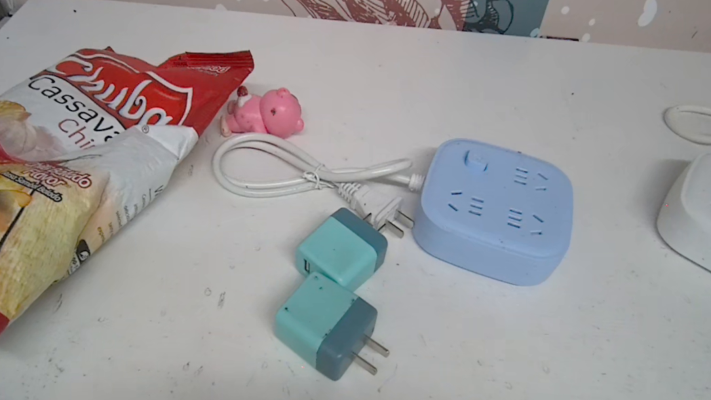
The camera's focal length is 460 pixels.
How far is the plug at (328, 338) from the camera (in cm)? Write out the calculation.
True span ≈ 4.3 cm
Edge pixels: (311, 364), (358, 297)
Span in the image = √((358 - 311)² + (364 - 297)²) = 82 px
Distance from the camera = focal length × true span / span in the image = 460 × 4.3 / 82 = 24.1 cm
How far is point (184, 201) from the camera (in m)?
0.336
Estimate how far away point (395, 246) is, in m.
0.319
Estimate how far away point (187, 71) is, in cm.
35.1
